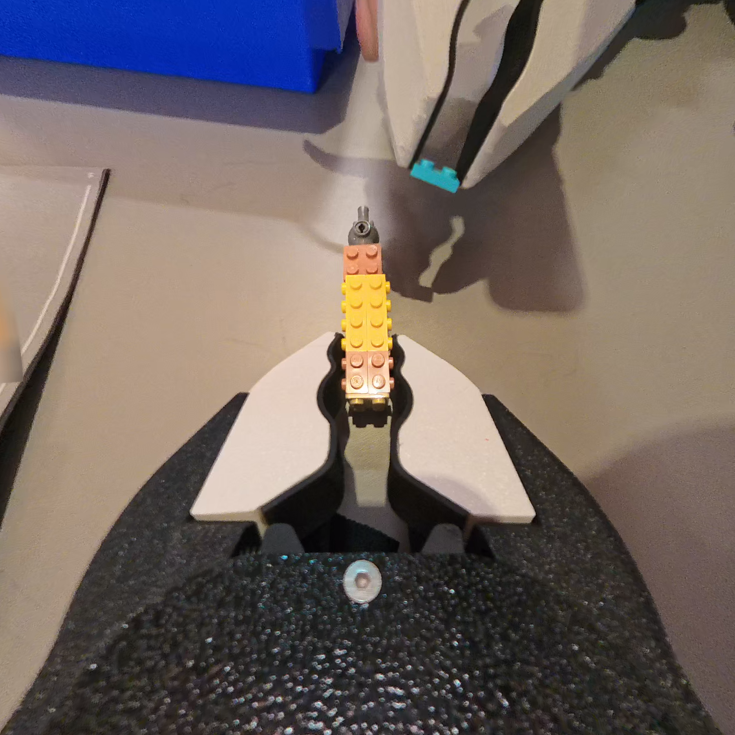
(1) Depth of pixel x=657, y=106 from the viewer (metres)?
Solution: around 0.191 meters
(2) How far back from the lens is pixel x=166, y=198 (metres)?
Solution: around 0.175 meters
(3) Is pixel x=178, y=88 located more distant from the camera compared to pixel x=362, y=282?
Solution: yes
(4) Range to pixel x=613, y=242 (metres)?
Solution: around 0.168 meters
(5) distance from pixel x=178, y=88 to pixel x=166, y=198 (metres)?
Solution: around 0.082 meters
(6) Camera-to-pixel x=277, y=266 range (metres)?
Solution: around 0.164 meters
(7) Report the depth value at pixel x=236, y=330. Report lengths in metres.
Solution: around 0.155 meters
